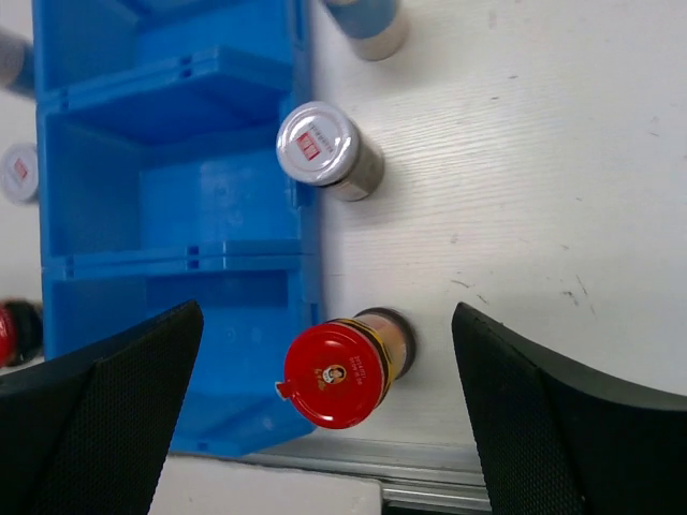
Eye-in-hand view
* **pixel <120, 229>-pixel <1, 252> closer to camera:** Pixel <120, 229>.
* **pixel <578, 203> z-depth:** 335 mm.
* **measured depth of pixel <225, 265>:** 316 mm.
